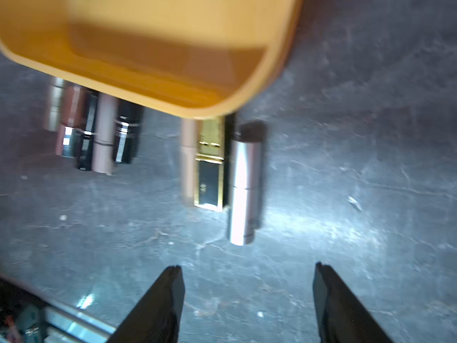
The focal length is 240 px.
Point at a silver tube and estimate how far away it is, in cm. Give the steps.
Location: (246, 152)
Edge pixels: (243, 244), (246, 142)
Span in pixels = sqrt((246 - 243)^2 + (244 - 142)^2) = 102 px
Physical span ≈ 7.5 cm
Distance from the camera = focal length * physical span / span in pixels = 240 * 7.5 / 102 = 17.6 cm
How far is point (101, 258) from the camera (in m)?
0.280
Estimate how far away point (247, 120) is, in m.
0.194
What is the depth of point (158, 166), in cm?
23.2
